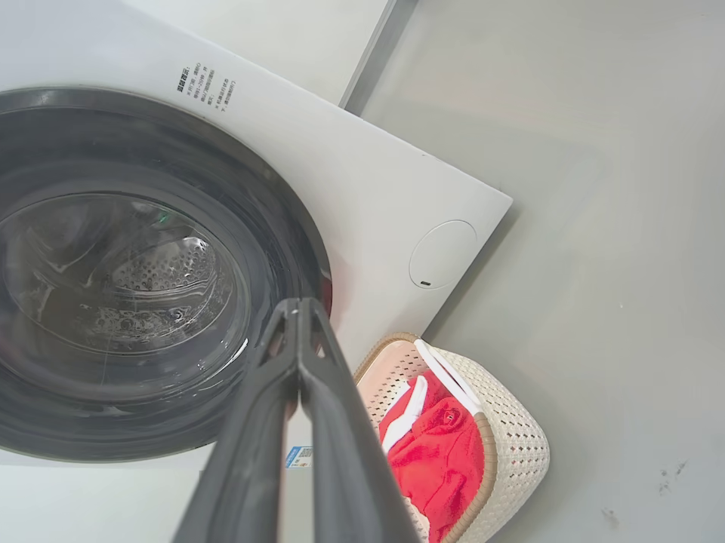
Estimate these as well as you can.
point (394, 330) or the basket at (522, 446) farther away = point (394, 330)
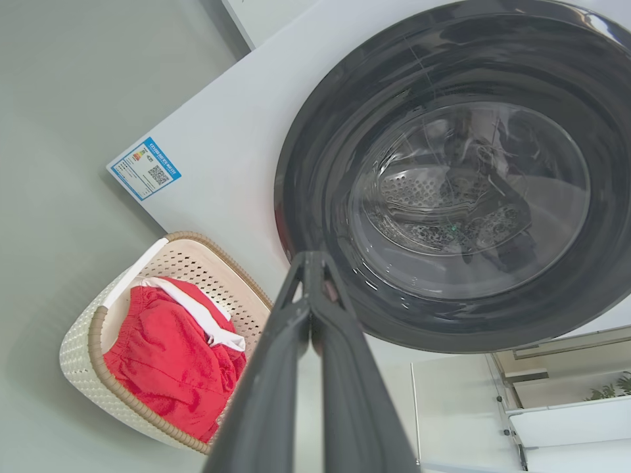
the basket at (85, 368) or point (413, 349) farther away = point (413, 349)
